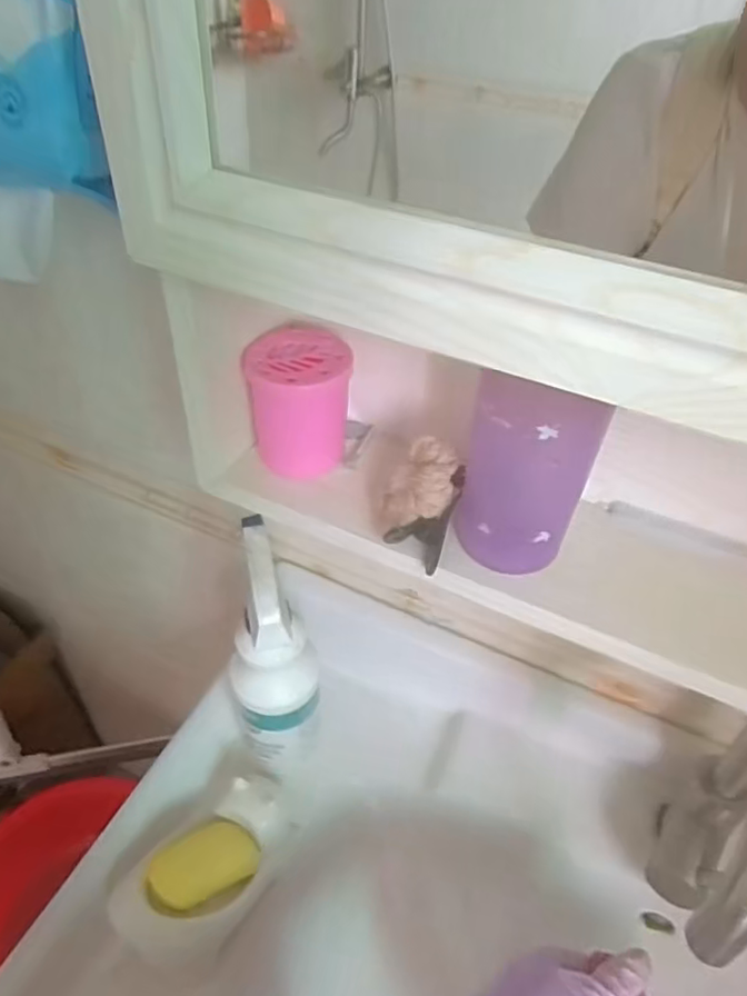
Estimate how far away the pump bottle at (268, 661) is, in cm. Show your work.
Opposite edges: (241, 523), (306, 756)
True size ≈ 17.7 cm
Size in pixels = √((306 - 241)² + (756 - 523)²) = 242 px
Focal length ≈ 680 px
Depth = focal length × true size / size in pixels = 680 × 17.7 / 242 = 49.7 cm
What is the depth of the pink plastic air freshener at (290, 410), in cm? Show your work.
Opposite edges: (296, 322), (296, 479)
True size ≈ 10.0 cm
Size in pixels = 479 - 322 = 157 px
Depth = focal length × true size / size in pixels = 680 × 10.0 / 157 = 43.3 cm
